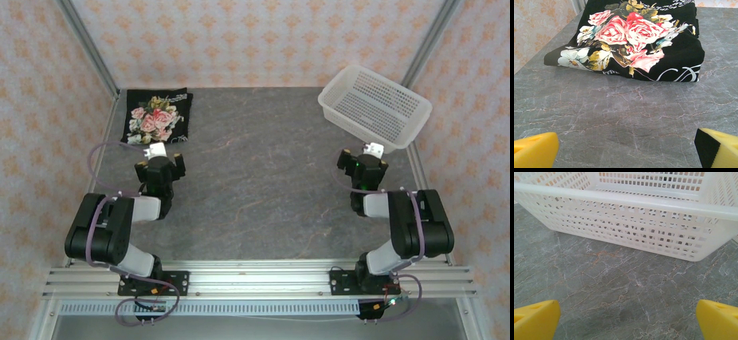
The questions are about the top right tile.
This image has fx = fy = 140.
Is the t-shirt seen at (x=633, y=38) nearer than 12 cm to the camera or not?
no
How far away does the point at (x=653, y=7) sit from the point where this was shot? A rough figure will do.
30 cm
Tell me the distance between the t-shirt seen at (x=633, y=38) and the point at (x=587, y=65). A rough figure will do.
9 cm
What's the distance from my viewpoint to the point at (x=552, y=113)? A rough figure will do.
19 cm
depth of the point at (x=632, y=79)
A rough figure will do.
22 cm
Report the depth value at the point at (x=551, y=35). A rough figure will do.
38 cm
